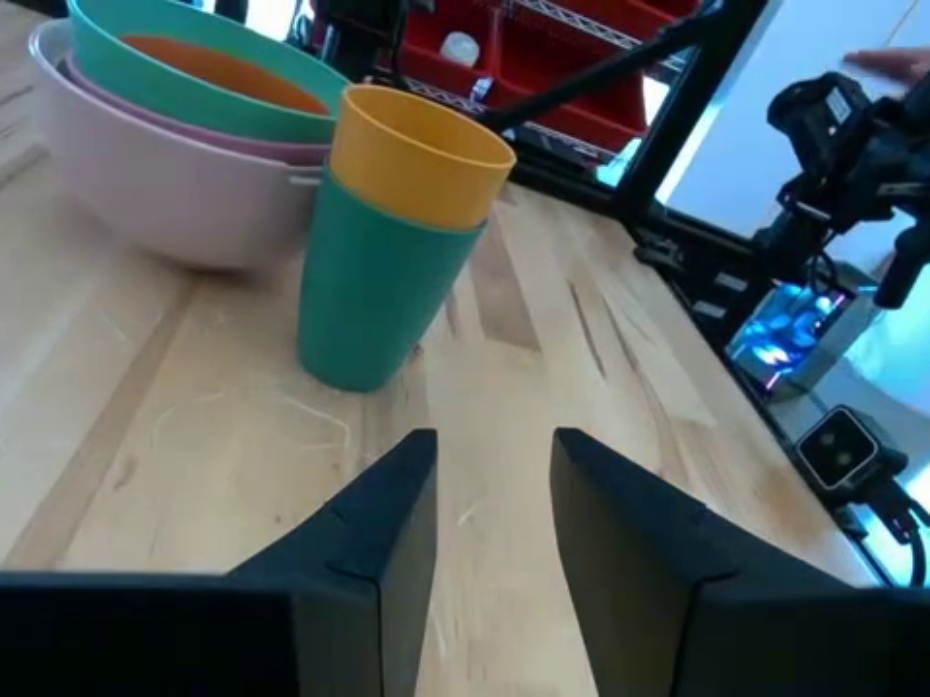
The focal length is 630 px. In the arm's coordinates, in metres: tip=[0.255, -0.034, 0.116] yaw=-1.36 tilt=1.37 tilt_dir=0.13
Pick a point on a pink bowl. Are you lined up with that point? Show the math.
Pink bowl: pixel (297, 153)
Where the gripper would land, going straight down: below the picture
Offset right in the picture ≈ -0.068 m
Offset up in the picture ≈ 0.219 m
Picture right, in the arm's axes = (cos(yaw), sin(yaw)) = (cos(-1.36), sin(-1.36)) = (0.209, -0.978)
Picture up, in the arm's axes = (-sin(yaw), cos(yaw)) = (0.978, 0.209)
Move = offset right × picture right + offset up × picture up = -0.068 × (0.209, -0.978) + 0.219 × (0.978, 0.209) = (0.200, 0.112) m
Goal = tip + move = (0.255, -0.034) + (0.200, 0.112) = (0.455, 0.078) m
Distance to move = √(0.200² + 0.112²) = 0.229 m
Lined up (within 0.02 m)? 0.229 ≥ 0.02, so no
